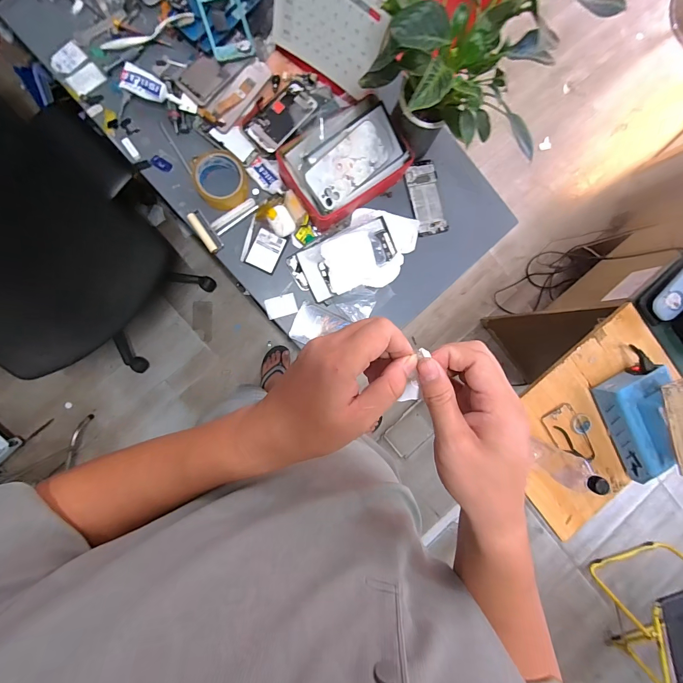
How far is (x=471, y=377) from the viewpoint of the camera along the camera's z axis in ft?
0.882

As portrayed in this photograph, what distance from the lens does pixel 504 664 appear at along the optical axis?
23.6 centimetres

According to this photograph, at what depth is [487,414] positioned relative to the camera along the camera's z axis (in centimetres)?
25.3

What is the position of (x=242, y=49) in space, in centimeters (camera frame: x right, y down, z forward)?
(-18.8, -55.1, 65.8)

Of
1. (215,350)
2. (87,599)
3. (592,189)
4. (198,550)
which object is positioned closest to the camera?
(87,599)

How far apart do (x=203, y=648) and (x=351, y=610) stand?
0.084 m

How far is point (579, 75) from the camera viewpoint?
1600 millimetres

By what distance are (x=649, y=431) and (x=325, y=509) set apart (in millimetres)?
795

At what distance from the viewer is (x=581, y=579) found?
1.575m

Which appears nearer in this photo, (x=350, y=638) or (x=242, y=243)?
(x=350, y=638)

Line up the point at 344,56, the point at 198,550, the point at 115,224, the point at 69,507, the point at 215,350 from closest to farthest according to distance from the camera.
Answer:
the point at 198,550 → the point at 69,507 → the point at 344,56 → the point at 115,224 → the point at 215,350

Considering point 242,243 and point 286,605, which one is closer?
point 286,605

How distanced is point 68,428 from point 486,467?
5.059 feet

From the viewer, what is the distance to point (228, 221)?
2.221 ft

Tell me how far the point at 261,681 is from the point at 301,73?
85.8 cm

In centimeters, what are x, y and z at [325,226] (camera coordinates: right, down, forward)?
(-3.1, -22.5, 68.0)

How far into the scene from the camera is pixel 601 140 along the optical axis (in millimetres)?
1654

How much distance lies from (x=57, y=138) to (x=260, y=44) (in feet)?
1.820

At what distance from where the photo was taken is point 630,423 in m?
0.729

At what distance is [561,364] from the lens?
2.607 ft

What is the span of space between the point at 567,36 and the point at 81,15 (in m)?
1.847

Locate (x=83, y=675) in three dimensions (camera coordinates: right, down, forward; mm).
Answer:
(-107, 138, 144)

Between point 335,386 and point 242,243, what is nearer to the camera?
point 335,386
